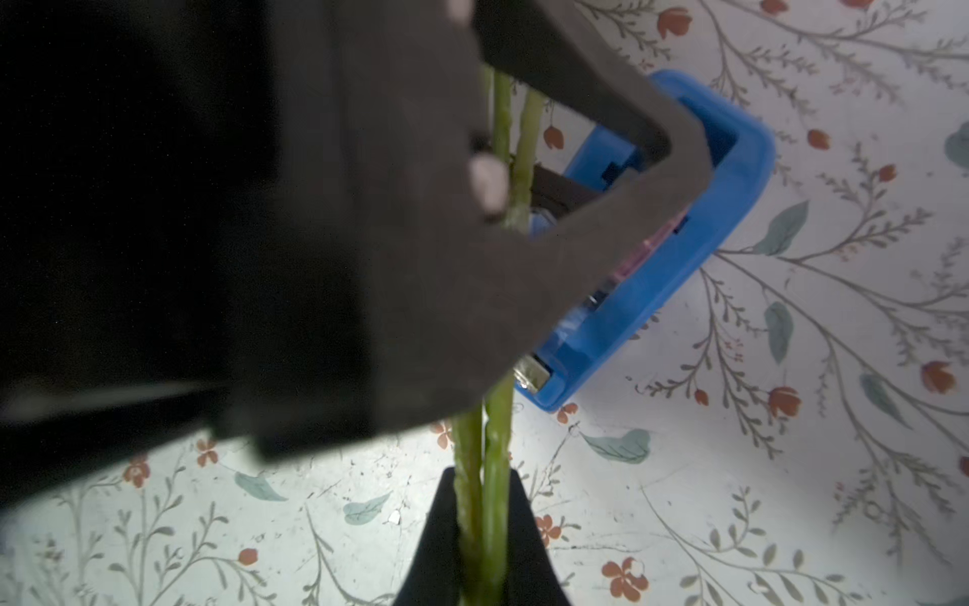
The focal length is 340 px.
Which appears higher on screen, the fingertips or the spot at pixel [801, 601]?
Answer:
In the picture, the fingertips appear higher than the spot at pixel [801, 601].
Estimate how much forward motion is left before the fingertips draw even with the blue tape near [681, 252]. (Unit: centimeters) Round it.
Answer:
4 centimeters forward.
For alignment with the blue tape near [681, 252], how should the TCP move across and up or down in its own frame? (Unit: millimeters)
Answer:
The gripper should go 62 millimeters to the right and 52 millimeters up.
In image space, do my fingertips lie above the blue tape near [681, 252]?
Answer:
No.
